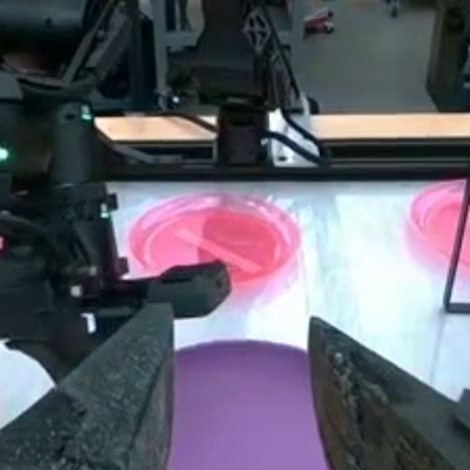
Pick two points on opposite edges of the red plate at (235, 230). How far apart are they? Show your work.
Actual span ≈ 15.1 cm
Edge pixels: (133, 226), (296, 248)
Apparent span = √((296 − 133)² + (248 − 226)²) = 164 px
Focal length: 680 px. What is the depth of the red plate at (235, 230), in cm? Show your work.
Distance from the camera = focal length × actual span ÷ apparent span = 680 × 15.1 ÷ 164 = 62.6 cm
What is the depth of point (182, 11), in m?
2.929
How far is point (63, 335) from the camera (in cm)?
35.6
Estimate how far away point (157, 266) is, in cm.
58.3
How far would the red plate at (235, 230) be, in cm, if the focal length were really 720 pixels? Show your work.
Distance from the camera = focal length × actual span ÷ apparent span = 720 × 15.1 ÷ 164 = 66.3 cm
